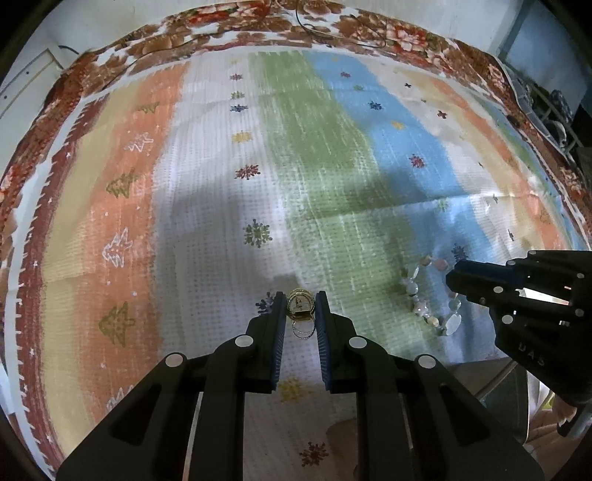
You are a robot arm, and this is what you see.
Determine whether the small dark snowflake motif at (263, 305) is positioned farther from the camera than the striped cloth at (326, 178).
no
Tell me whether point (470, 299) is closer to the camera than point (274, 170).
yes
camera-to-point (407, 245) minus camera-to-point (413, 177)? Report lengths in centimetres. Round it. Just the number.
-3
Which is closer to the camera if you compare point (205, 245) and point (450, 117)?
point (205, 245)
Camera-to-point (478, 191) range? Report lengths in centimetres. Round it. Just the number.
23
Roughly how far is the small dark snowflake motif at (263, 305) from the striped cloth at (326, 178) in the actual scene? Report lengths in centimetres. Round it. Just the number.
12
